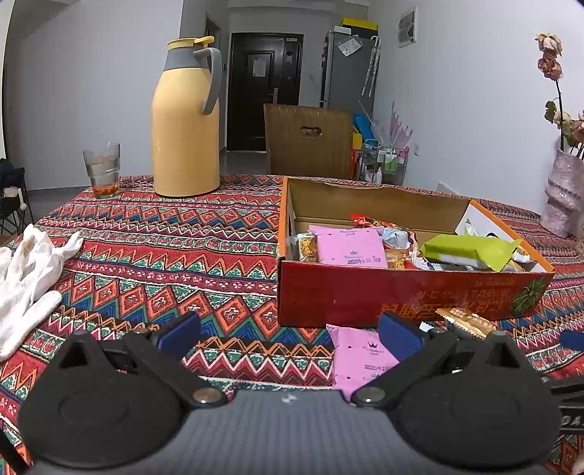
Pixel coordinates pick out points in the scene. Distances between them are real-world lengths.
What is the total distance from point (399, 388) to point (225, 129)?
4863mm

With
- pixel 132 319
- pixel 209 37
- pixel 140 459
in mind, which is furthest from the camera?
pixel 209 37

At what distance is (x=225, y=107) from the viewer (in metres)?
4.22

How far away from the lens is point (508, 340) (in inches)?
3.07

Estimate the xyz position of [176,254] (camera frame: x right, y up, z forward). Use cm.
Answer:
(-14.4, -2.1, 32.5)

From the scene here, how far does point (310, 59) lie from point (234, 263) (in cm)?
471.6

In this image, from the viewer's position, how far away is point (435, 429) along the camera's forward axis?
1.63 inches

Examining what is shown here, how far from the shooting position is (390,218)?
0.43 metres

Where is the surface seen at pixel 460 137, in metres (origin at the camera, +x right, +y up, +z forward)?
(0.921, 0.553, 1.258)

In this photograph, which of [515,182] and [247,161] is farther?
[247,161]

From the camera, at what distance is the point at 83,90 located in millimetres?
2036

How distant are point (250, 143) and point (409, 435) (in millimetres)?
4944

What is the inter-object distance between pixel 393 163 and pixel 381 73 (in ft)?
4.28

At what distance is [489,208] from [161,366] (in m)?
0.81

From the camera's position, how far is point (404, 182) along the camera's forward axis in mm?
2017

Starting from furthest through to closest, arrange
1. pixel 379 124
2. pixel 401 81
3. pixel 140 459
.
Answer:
pixel 379 124, pixel 401 81, pixel 140 459

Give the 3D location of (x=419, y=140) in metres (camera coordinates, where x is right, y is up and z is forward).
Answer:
(0.903, 0.688, 1.748)

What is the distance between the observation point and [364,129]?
249.0 cm

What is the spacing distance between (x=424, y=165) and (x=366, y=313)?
5.825 feet

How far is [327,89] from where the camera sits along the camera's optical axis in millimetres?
2665

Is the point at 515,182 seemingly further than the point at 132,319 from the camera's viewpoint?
Yes

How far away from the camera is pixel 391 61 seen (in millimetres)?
2131
